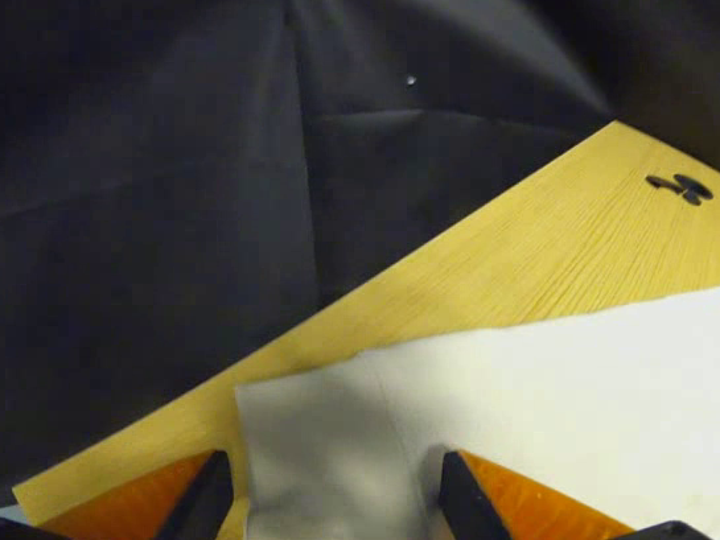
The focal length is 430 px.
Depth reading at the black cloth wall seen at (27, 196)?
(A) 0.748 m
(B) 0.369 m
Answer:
B
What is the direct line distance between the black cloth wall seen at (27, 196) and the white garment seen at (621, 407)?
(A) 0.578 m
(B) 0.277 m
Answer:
A
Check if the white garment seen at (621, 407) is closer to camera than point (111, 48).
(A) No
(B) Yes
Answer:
B
